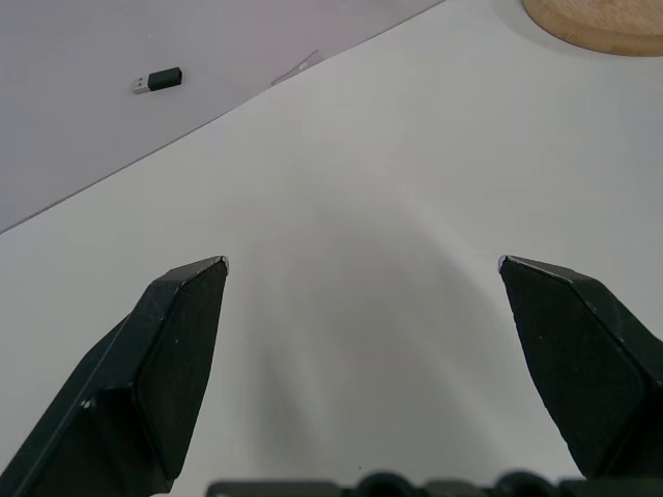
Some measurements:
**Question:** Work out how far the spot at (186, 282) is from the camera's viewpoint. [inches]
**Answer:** 3.0 inches

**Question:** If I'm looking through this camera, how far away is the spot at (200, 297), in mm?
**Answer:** 82 millimeters

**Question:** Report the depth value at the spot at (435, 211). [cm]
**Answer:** 18.7 centimeters

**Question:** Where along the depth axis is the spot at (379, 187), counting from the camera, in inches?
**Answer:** 7.8 inches

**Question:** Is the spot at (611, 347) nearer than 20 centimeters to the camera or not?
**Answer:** yes

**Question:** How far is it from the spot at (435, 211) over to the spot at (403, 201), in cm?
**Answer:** 1.6 centimeters

